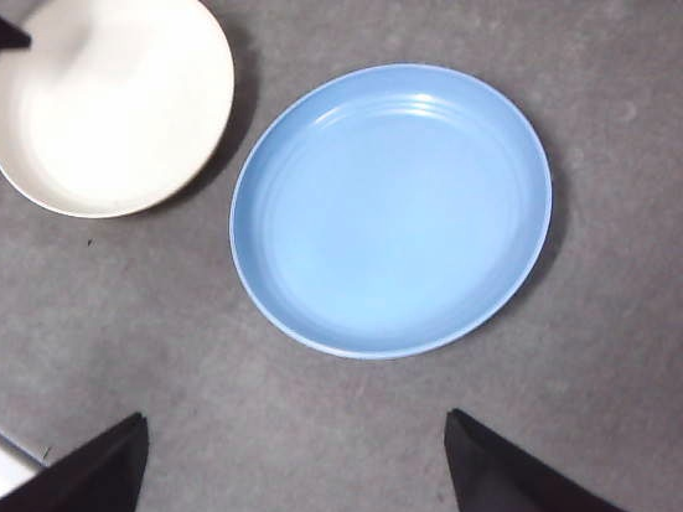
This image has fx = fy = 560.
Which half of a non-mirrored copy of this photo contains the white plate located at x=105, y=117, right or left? left
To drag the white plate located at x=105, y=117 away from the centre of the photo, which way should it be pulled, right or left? left
